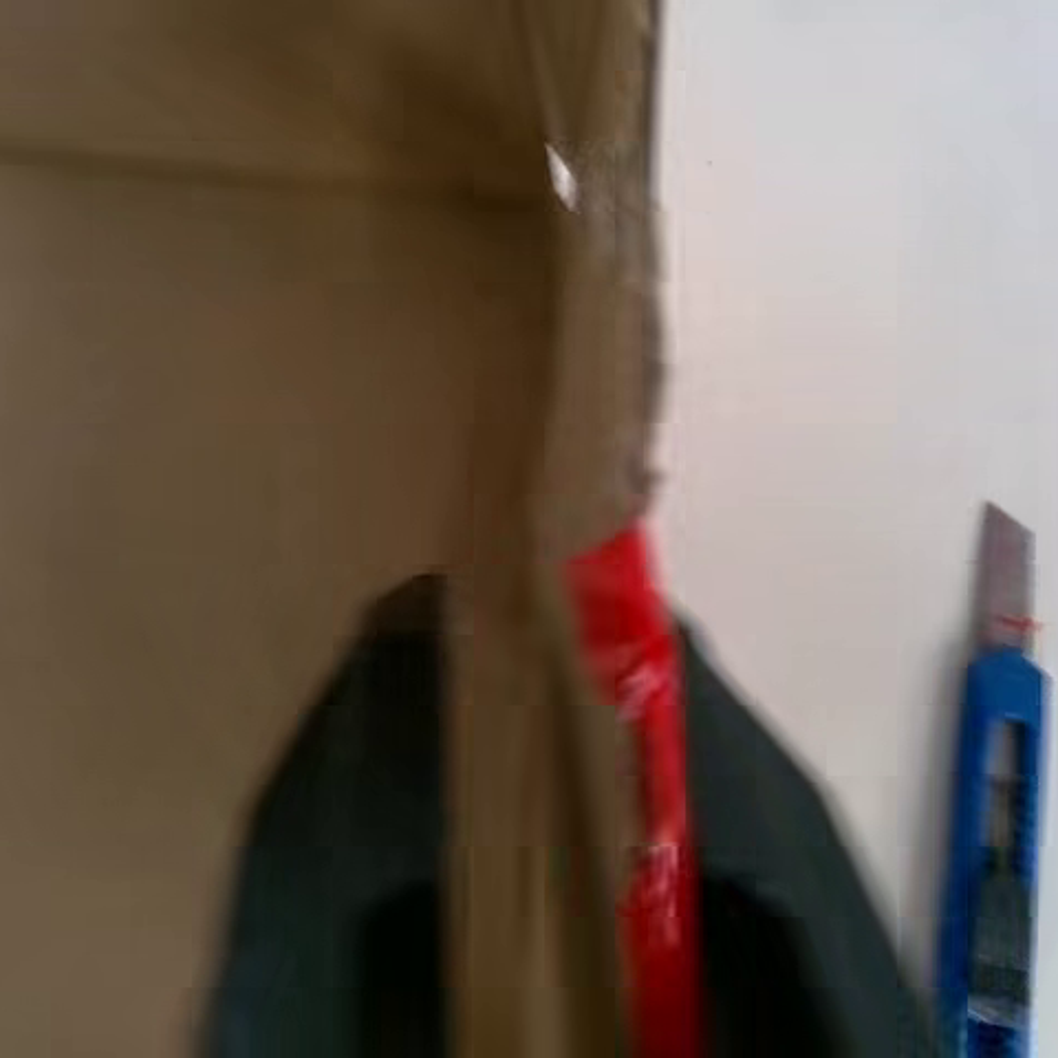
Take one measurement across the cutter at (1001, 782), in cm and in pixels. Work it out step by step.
Actual size ≈ 1.7 cm
Edges: (952, 780), (1044, 785)
Size in pixels = √((1044 − 952)² + (785 − 780)²) = 92 px
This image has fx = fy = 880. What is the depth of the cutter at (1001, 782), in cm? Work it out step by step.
Depth = focal length × actual size / size in pixels = 880 × 1.7 / 92 = 16.3 cm
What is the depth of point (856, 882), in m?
0.06
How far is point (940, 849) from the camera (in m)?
0.17
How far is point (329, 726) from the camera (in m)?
0.07
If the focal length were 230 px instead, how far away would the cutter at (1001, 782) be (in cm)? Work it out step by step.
Depth = focal length × actual size / size in pixels = 230 × 1.7 / 92 = 4.2 cm
